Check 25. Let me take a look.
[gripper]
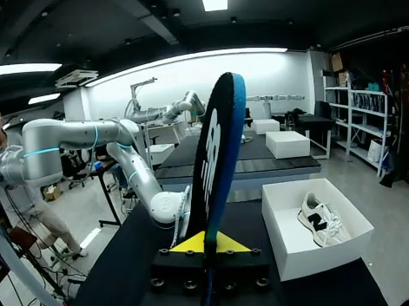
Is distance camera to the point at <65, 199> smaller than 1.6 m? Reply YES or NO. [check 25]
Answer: NO
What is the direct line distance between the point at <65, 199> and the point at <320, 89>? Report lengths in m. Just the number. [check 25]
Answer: 6.52
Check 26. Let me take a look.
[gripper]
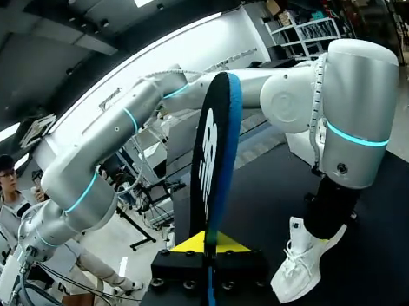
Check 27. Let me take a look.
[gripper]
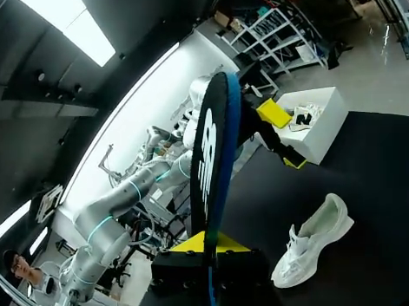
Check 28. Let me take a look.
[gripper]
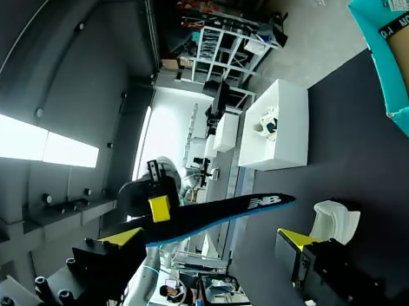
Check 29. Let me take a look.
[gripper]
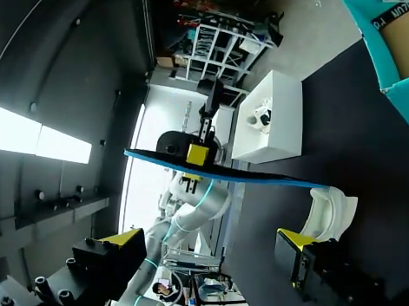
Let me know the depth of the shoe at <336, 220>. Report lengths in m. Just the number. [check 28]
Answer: 0.29
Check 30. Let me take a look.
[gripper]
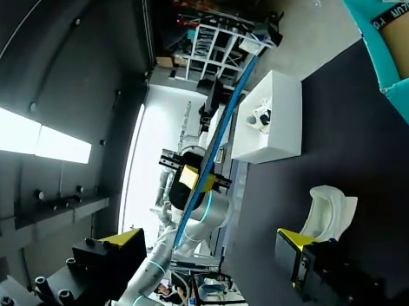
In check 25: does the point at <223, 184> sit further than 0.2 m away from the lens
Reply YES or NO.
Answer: NO
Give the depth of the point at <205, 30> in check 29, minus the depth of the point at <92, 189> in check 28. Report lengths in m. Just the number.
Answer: -0.96
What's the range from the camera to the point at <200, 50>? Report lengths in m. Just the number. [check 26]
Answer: 4.10
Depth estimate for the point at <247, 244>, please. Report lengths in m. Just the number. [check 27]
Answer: 0.62
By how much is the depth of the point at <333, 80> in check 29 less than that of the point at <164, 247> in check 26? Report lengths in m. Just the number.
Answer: 1.33
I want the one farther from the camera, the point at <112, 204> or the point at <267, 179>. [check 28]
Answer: point at <112, 204>
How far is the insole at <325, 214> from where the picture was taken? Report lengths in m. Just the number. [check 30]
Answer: 0.35
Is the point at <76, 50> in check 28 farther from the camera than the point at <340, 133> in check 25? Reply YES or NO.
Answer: NO
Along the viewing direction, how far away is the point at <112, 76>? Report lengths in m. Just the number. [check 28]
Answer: 3.75
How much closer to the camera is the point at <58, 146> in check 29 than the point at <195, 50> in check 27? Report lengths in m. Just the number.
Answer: 3.04
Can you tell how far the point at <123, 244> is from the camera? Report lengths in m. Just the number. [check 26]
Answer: 2.15
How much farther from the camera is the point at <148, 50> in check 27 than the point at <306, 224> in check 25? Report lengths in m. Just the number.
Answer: 3.61
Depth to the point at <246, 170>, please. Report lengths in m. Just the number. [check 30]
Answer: 1.06
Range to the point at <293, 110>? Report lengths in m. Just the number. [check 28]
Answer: 0.58
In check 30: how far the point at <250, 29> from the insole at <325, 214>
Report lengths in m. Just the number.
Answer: 3.38
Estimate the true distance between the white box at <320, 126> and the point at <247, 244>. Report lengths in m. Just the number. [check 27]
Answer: 0.52
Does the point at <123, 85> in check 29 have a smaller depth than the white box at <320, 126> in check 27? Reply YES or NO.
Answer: NO
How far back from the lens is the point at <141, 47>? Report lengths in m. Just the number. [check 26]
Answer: 3.84
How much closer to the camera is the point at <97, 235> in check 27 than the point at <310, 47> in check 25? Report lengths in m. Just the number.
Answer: 3.23
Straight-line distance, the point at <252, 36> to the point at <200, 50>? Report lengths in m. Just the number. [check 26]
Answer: 1.48
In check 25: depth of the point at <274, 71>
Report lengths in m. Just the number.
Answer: 4.10
